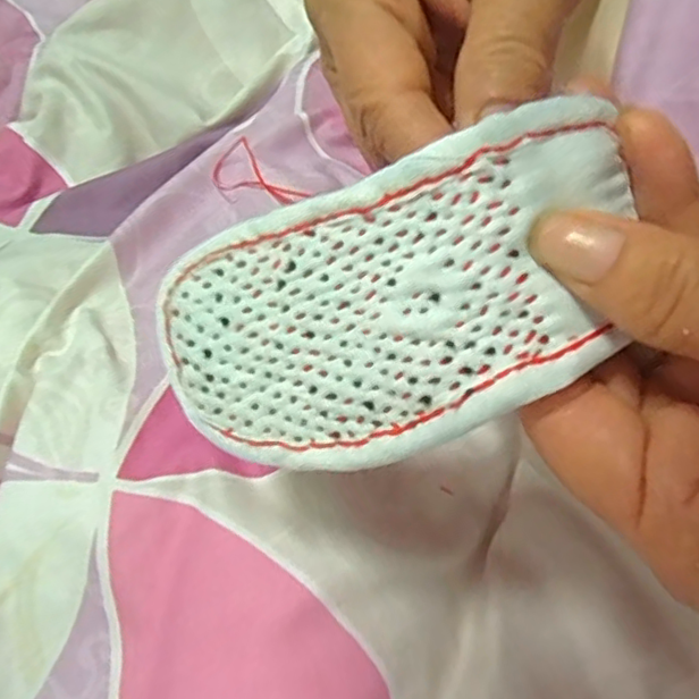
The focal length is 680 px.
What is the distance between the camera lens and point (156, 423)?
9.79 inches

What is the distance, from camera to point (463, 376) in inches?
5.59

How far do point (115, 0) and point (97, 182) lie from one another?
114mm

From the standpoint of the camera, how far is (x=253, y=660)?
0.642 feet

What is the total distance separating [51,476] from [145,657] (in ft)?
0.240

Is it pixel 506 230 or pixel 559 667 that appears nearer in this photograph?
pixel 506 230

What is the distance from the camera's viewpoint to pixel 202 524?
22.2 cm

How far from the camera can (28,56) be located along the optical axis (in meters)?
0.438

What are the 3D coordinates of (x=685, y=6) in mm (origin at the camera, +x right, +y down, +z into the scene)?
(103, -105, 208)

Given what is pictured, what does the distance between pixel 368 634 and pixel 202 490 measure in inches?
2.77

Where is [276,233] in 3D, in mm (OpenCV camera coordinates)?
(-16, -26, 152)

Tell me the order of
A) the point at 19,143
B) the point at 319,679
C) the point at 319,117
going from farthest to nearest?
the point at 19,143 > the point at 319,117 > the point at 319,679

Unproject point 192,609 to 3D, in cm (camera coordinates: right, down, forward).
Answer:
(-4.9, 8.1, 21.2)

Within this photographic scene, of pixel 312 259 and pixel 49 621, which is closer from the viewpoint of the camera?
pixel 312 259

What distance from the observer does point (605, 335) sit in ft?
0.474

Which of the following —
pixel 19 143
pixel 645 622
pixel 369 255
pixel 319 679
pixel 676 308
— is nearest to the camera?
pixel 676 308

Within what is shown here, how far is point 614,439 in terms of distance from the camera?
0.139m

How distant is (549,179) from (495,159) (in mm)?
13

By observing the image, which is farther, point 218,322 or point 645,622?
point 645,622

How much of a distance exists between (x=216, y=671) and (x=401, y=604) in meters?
0.059

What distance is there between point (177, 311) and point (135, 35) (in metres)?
0.308

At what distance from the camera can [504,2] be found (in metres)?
0.165

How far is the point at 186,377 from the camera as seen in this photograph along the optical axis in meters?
0.167
